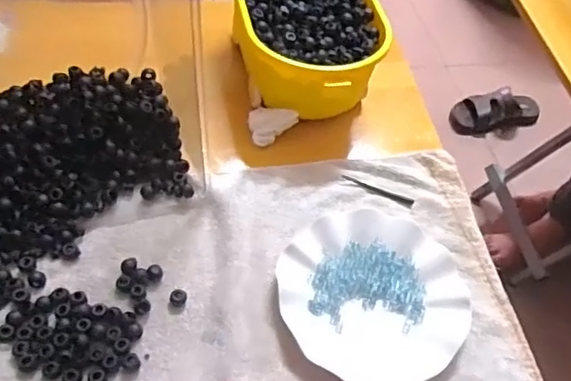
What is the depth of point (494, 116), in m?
1.41
